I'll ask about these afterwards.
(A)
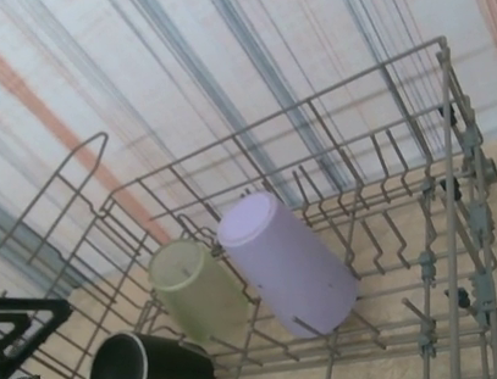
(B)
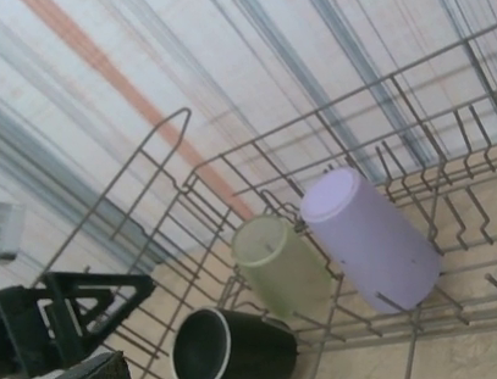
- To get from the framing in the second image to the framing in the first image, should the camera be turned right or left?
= right
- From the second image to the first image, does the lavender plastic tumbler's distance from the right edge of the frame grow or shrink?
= grow
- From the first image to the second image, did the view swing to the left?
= yes
